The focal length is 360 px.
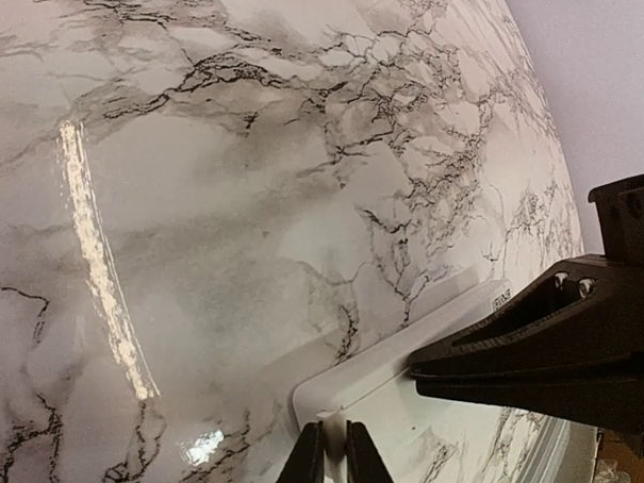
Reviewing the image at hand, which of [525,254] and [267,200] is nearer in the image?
[267,200]

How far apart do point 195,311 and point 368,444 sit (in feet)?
0.187

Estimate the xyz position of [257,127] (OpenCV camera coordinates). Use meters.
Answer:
(-0.022, -0.039, 0.116)

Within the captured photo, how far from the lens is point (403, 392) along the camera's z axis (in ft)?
0.363

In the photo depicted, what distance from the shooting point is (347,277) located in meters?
0.133

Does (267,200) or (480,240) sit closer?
(267,200)

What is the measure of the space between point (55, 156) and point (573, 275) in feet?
0.544

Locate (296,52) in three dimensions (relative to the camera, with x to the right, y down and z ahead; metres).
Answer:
(-0.011, -0.078, 0.134)

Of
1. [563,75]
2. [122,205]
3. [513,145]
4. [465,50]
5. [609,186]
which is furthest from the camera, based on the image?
[563,75]

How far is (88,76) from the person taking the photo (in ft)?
0.262

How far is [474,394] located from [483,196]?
0.169 m

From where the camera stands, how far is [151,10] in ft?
0.308

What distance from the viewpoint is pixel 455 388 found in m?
0.097

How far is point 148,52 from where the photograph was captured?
0.093 m

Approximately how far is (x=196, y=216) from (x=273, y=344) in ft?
0.148

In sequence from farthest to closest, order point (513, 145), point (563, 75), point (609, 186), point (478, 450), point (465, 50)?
point (563, 75), point (513, 145), point (465, 50), point (478, 450), point (609, 186)

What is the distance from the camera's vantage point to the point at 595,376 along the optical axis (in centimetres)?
7.5

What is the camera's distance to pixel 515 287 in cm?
24.8

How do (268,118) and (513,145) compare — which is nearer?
(268,118)

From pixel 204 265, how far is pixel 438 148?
15.2cm

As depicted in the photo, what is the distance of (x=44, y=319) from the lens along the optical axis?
6.7cm

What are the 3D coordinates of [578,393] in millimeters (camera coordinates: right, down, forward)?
(70, 41, 75)

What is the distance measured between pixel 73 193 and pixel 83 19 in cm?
5.6
